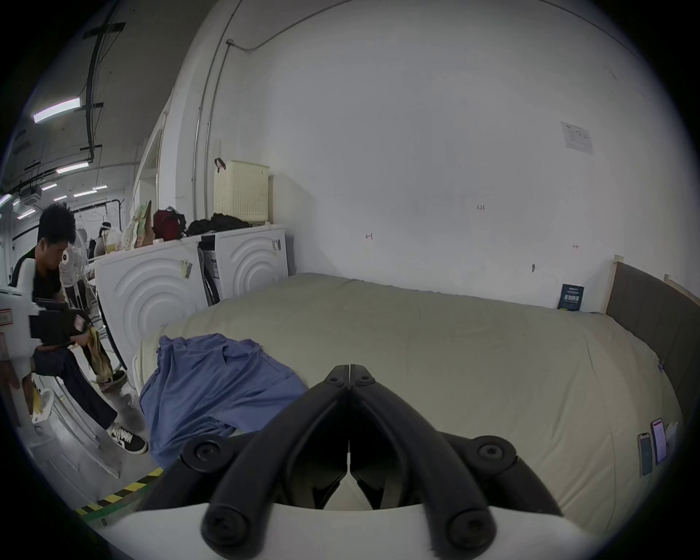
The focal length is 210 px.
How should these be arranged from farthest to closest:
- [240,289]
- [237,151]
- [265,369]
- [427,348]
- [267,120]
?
[237,151] → [267,120] → [240,289] → [427,348] → [265,369]

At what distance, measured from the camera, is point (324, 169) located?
1.29 meters

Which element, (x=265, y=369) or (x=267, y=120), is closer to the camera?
(x=265, y=369)

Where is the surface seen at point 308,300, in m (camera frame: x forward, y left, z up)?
(0.929, 0.188, -0.094)

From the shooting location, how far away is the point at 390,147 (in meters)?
1.05

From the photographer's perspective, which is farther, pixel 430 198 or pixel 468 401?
pixel 430 198

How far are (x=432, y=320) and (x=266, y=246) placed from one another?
3.532ft

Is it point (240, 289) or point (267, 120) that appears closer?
point (240, 289)

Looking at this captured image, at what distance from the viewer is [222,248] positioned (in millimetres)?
978

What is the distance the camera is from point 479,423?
29.4 centimetres

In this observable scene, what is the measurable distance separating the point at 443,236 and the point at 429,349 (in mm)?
723

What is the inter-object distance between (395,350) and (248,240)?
1.04 meters

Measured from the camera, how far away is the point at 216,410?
12.97 inches

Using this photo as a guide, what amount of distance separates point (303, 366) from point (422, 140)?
1.23m

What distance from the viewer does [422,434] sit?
0.177 ft

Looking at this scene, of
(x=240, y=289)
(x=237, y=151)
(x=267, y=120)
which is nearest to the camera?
(x=240, y=289)

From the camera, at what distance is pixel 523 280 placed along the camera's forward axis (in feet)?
2.88

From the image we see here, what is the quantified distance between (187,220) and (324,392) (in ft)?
6.69

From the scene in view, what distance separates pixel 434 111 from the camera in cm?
86.3

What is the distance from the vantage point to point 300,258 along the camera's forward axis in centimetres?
156.9

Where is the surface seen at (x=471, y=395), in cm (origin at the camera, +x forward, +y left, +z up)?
(37.0, -27.6, -26.0)

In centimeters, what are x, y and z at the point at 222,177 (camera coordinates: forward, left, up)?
(118.3, 91.2, 73.4)

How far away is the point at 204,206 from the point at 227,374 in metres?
1.77
